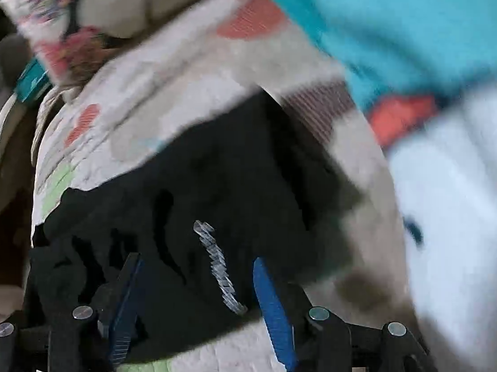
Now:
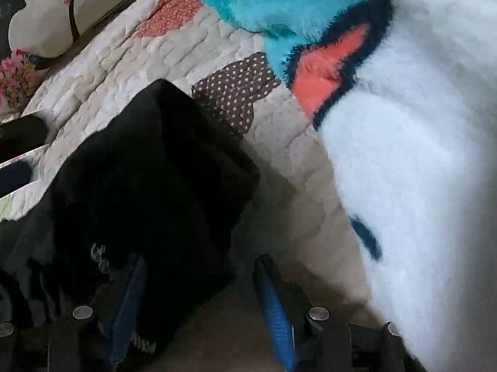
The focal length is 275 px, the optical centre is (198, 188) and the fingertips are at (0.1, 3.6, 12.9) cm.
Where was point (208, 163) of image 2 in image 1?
[295, 168]
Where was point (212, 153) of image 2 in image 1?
[301, 160]
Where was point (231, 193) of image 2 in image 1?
[312, 194]
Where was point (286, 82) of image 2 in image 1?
[362, 110]
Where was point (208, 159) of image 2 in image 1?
[296, 165]
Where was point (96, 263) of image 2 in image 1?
[199, 237]
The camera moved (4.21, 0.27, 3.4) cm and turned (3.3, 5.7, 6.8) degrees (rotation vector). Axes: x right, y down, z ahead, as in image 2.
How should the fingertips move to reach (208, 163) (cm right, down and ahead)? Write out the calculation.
In image 1: (295, 168)
Lens distortion: too large to triangulate
Estimated depth ≈ 13.9 cm
Right of the camera = (x - centre x) * depth / focal length = (208 - 198) * 13.9 / 275 = 0.5 cm
Down from the camera = (y - centre y) * depth / focal length = (163 - 188) * 13.9 / 275 = -1.3 cm
From the fingertips = (right, down, depth) - fingertips = (0.5, -1.3, 13.9) - (0.1, 3.6, 12.9) = (0.4, -4.9, 1.0) cm
Would closing now pinch that exact spot? no
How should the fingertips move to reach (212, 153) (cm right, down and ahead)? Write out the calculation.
In image 1: (301, 160)
Lens distortion: too large to triangulate
Estimated depth ≈ 14.0 cm
Right of the camera = (x - centre x) * depth / focal length = (212 - 198) * 14.0 / 275 = 0.7 cm
Down from the camera = (y - centre y) * depth / focal length = (153 - 188) * 14.0 / 275 = -1.8 cm
From the fingertips = (right, down, depth) - fingertips = (0.7, -1.8, 14.0) - (0.1, 3.6, 12.9) = (0.6, -5.4, 1.1) cm
Would closing now pinch that exact spot? no
